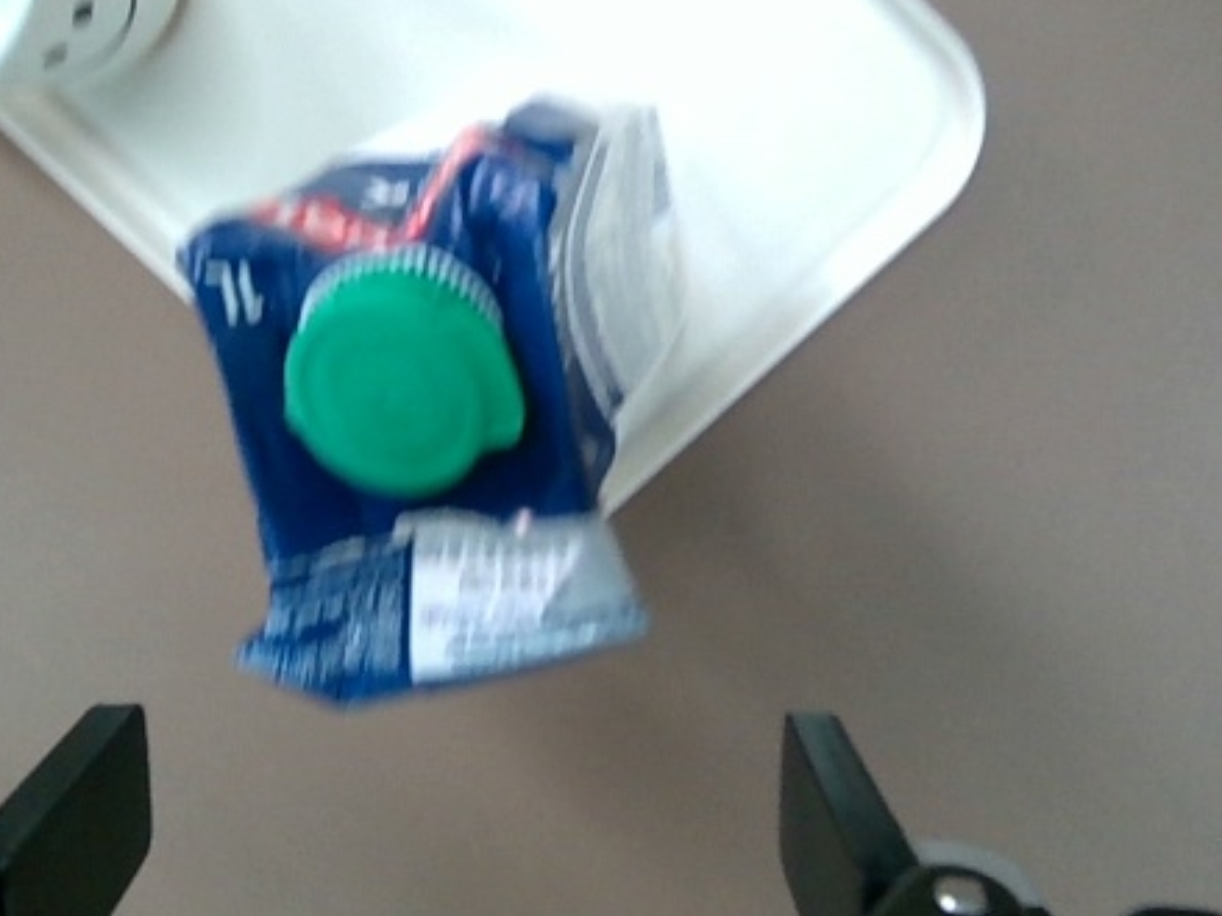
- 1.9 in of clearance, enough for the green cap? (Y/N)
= Y
